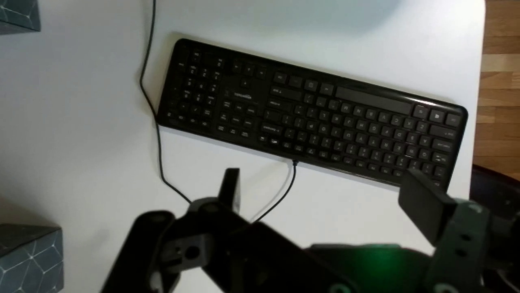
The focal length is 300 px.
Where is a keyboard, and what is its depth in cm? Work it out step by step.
Pixel: (367, 130)
Endpoints: (165, 81), (457, 153)
Apparent size = sqrt((457 - 165)^2 + (153 - 81)^2) = 301 px
Actual size: about 44.9 cm
Distance = focal length * actual size / apparent size = 300 * 44.9 / 301 = 44.8 cm
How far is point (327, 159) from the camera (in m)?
0.450
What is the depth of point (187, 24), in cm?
46.2
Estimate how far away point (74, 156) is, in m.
0.502
